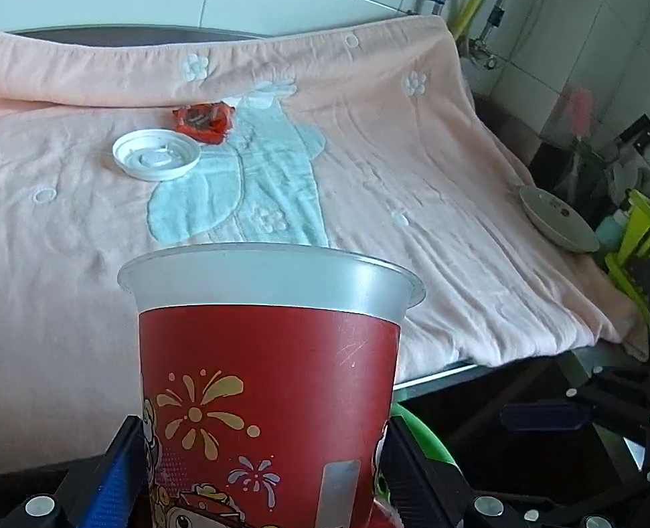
> Say how far the spot at pixel (40, 421) is from the spot at pixel (463, 108).
[A] 41 inches
[B] 28 inches
[C] 61 inches
B
> Who's farther from the camera here, the spot at pixel (142, 38) or the spot at pixel (231, 372)?
[A] the spot at pixel (142, 38)
[B] the spot at pixel (231, 372)
A
> Which has the larger distance to the camera, the spot at pixel (316, 35) or the spot at pixel (40, 421)?
[A] the spot at pixel (316, 35)
[B] the spot at pixel (40, 421)
A
